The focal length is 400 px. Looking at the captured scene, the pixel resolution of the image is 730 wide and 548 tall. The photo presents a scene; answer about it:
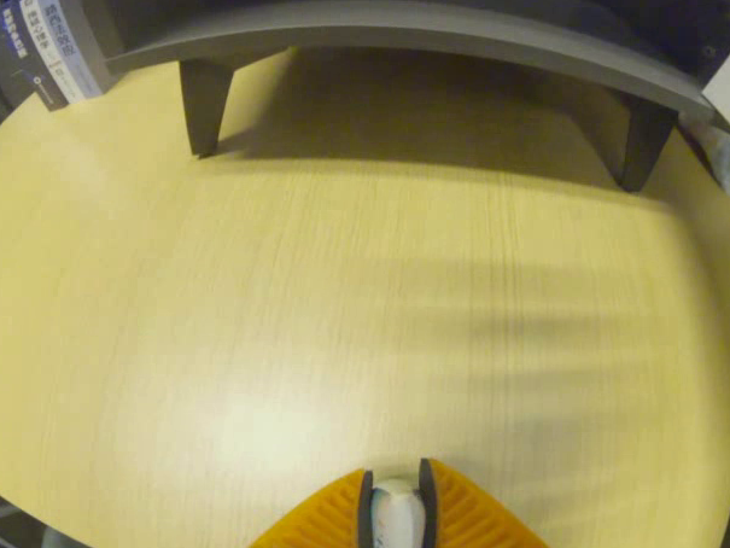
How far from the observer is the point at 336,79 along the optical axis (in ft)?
1.035

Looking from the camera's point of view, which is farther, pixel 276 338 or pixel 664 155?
pixel 664 155

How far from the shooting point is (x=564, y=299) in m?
0.207

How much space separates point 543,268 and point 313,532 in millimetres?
197

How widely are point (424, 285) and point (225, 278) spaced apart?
0.113 m

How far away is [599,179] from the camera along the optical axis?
0.254 m

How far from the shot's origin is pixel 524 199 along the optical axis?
0.242 metres

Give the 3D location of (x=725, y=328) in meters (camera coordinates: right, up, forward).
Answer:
(0.257, -0.034, 0.193)

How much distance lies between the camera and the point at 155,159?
27.4 centimetres

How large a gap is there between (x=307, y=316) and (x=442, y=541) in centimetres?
14.6

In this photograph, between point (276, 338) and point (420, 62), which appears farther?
point (420, 62)

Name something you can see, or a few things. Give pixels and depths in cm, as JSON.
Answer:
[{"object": "table", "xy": [340, 296], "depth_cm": 21.1}, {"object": "cabinet", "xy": [413, 29], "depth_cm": 16.0}]

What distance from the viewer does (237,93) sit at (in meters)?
0.310

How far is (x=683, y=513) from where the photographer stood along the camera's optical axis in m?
0.137

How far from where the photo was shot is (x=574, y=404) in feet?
0.584

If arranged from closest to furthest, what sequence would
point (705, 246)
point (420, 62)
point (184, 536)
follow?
point (184, 536), point (705, 246), point (420, 62)

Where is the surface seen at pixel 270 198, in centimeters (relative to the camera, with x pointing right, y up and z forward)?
(-6.0, 5.6, 24.5)

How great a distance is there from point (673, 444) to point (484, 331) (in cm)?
14.9
